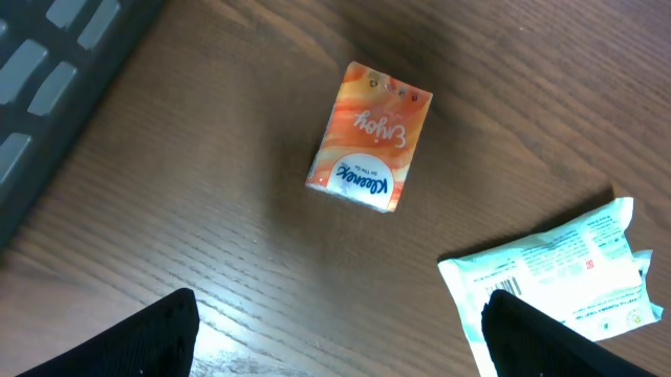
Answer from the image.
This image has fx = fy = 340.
Fingertips: closer than 5 cm to the small orange tissue pack at (381, 108)? Yes or no?
No

